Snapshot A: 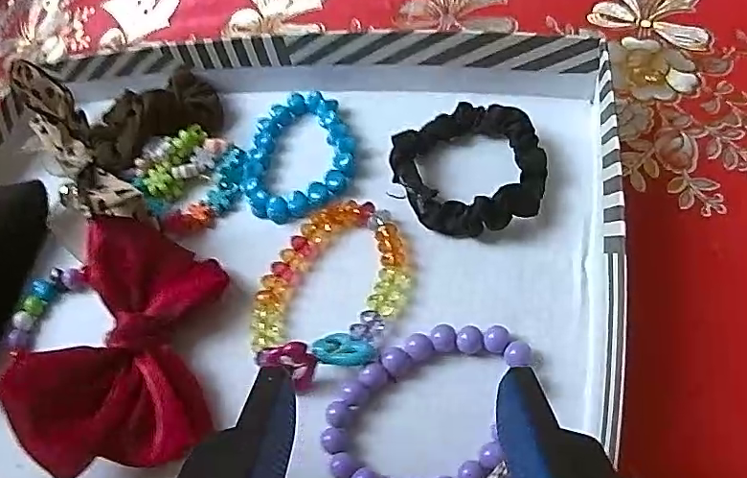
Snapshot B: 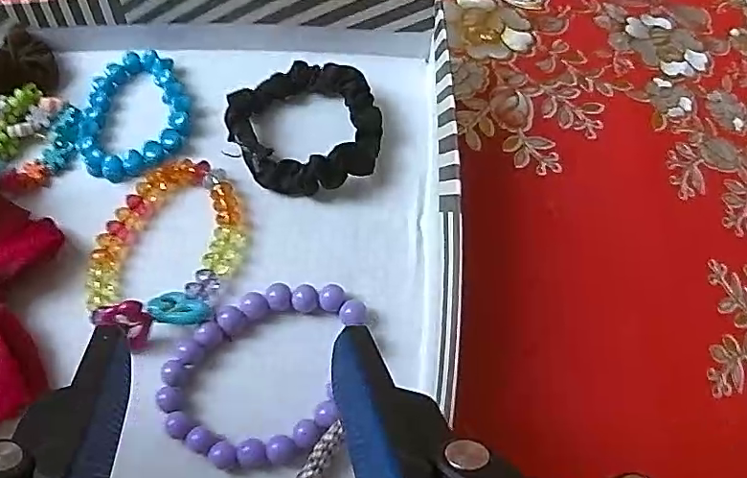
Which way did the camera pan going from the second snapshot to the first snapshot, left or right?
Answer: Left
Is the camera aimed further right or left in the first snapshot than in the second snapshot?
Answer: Left
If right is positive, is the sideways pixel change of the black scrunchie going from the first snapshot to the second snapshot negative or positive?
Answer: Negative
